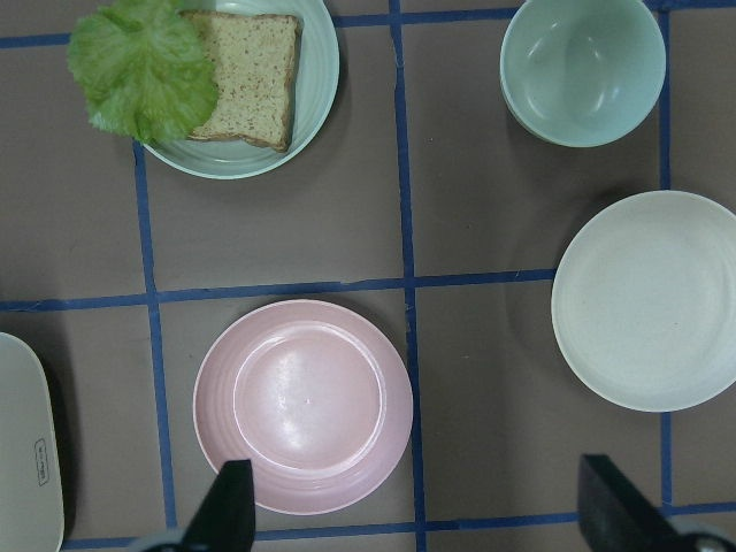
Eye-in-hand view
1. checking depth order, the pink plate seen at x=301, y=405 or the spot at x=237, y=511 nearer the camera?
The spot at x=237, y=511
